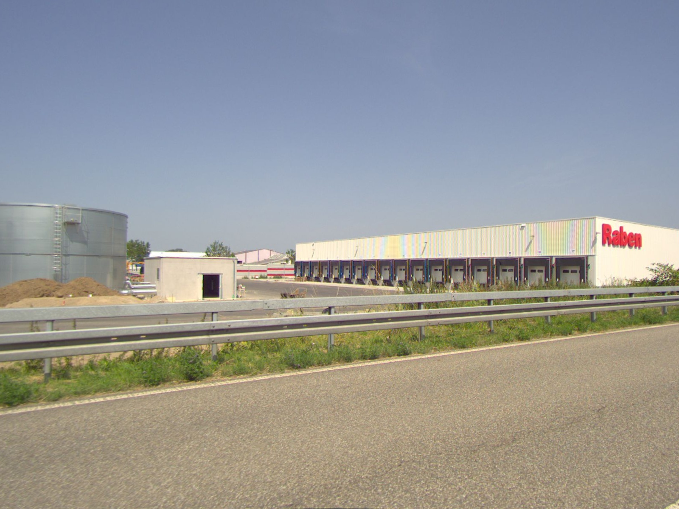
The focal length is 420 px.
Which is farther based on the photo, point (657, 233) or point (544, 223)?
point (657, 233)

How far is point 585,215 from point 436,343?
155ft

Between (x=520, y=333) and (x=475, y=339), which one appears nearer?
(x=475, y=339)

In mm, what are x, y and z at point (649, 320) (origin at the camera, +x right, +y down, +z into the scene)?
(7946, 1631, 10729)

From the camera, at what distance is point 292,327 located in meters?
6.40

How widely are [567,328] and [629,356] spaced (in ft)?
8.60

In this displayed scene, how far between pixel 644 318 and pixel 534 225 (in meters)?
43.8

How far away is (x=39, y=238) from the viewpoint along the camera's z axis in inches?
1223

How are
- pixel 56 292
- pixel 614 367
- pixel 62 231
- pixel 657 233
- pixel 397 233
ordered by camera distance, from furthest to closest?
1. pixel 397 233
2. pixel 657 233
3. pixel 62 231
4. pixel 56 292
5. pixel 614 367

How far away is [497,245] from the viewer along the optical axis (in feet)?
183

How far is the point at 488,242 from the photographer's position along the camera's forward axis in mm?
56931

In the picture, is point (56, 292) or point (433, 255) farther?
point (433, 255)

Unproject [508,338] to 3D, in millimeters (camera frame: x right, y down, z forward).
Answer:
(3288, 1571, 8114)

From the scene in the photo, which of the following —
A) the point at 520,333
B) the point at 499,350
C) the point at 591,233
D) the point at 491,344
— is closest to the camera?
the point at 499,350

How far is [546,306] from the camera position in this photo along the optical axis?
9.64 m

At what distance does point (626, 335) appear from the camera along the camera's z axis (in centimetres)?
842

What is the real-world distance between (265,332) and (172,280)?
3473 cm

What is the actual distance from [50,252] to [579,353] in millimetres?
35505

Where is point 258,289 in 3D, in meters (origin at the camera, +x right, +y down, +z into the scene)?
(-9.45, 3.90, 48.71)

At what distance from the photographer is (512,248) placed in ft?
177

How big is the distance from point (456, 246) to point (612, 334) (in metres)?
54.2

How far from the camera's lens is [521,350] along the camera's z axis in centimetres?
696

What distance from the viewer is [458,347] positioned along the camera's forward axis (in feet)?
23.3
